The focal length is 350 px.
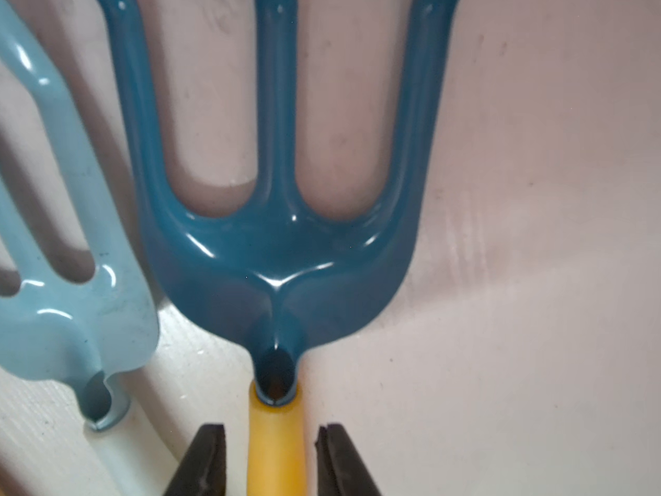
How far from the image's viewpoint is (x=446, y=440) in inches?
5.59

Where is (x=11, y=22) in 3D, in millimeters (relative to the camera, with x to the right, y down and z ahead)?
(-66, -44, 63)

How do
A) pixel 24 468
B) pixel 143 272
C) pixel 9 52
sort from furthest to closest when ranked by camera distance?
pixel 24 468 → pixel 143 272 → pixel 9 52

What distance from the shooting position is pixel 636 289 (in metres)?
0.116

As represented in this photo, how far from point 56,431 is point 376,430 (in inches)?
5.00

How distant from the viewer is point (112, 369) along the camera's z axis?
10.2 centimetres

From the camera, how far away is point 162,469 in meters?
0.121

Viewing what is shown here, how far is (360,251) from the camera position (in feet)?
0.306

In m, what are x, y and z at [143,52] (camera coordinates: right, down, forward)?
(-0.041, -0.040, 0.071)

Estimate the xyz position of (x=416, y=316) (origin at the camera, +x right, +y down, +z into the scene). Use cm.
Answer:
(2.6, 2.0, 11.4)

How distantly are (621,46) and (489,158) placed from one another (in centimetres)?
3.1

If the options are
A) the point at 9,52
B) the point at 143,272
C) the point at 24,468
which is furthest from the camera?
the point at 24,468

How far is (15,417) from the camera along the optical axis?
0.400 ft

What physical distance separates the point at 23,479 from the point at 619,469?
249 mm

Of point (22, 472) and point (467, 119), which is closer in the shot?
point (467, 119)

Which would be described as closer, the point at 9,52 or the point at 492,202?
the point at 9,52

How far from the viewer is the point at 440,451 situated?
0.145 m

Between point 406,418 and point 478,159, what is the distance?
90 mm

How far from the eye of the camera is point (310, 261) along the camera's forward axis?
0.298ft

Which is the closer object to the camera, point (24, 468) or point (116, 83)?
point (116, 83)

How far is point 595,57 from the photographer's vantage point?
0.086 meters
